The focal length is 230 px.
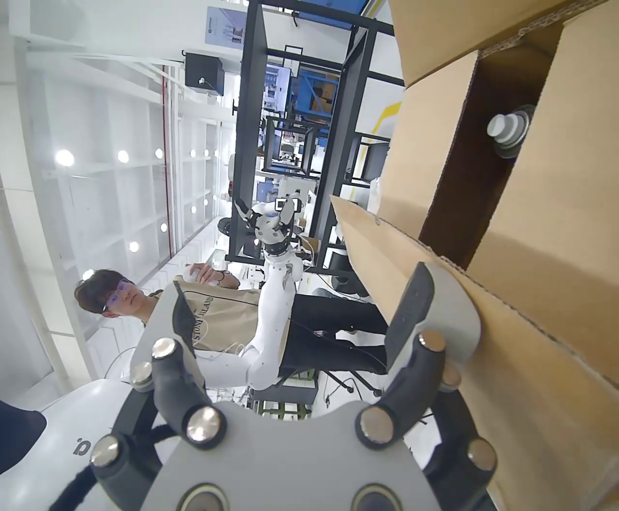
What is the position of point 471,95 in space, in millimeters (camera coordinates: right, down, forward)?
(130, -122, 170)

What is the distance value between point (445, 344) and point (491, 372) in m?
0.026

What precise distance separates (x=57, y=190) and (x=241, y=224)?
3.605 m

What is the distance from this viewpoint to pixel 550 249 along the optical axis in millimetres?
99

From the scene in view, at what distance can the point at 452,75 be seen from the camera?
0.180m

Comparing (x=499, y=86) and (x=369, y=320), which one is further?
(x=369, y=320)

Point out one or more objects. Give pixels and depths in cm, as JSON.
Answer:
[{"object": "bottle", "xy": [508, 127], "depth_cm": 15.8}]

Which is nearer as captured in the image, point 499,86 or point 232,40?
point 499,86

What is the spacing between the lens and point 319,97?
303.1 centimetres

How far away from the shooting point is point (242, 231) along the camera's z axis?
869 millimetres

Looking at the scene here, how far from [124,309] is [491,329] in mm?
1140

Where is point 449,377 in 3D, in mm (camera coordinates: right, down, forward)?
(45, 39, 71)

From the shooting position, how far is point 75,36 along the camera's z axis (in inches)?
93.70

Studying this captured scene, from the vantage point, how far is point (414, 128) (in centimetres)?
23.6

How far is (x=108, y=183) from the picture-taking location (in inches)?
141.79

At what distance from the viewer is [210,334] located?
0.876m

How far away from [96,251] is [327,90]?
13.814 feet

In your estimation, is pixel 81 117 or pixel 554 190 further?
pixel 81 117
